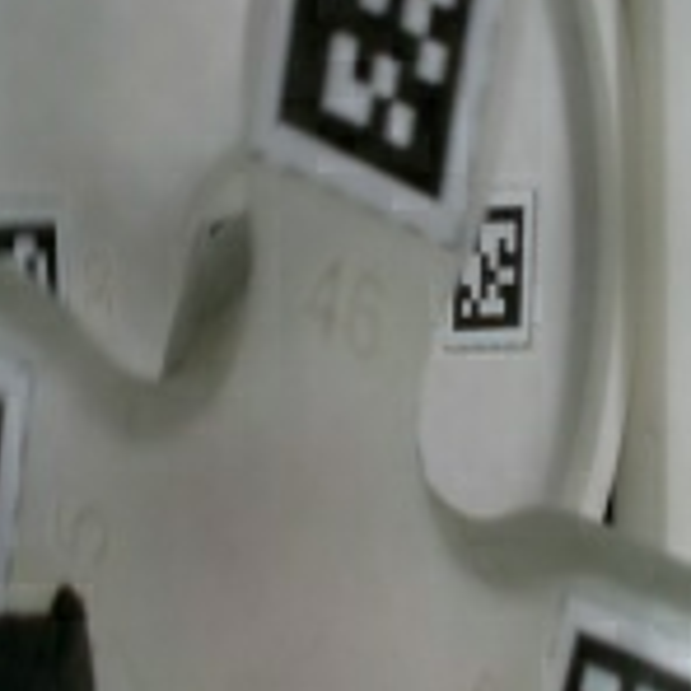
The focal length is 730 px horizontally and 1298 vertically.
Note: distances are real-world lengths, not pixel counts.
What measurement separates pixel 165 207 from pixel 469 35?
125 mm

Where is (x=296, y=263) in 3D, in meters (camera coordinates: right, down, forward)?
(-0.006, -0.006, 0.089)

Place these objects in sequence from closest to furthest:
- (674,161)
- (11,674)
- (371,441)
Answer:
(11,674)
(371,441)
(674,161)

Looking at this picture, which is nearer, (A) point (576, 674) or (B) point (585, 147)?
(A) point (576, 674)

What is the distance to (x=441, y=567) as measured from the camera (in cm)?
10.0

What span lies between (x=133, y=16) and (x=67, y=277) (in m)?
0.04

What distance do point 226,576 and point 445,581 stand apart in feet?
0.10

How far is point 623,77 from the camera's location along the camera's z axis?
0.19m

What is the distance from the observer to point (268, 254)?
8.9cm

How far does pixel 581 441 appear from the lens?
211mm

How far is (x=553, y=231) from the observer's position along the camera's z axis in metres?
0.21

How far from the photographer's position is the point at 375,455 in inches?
3.75

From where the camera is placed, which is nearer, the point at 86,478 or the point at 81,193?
the point at 86,478

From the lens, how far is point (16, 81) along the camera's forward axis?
0.18 m

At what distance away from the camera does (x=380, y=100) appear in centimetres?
8.5

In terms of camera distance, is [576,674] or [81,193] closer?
[576,674]

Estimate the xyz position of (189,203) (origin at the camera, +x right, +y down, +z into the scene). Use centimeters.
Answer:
(-4.1, -2.1, 19.4)

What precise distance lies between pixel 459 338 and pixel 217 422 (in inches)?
5.02

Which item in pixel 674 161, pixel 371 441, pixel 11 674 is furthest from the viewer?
pixel 674 161

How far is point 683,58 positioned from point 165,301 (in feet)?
0.45

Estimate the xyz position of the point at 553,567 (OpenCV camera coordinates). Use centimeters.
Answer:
(2.8, 1.7, 10.1)

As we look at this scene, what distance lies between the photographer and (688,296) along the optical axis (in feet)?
0.63

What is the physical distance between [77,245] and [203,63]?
0.04 metres
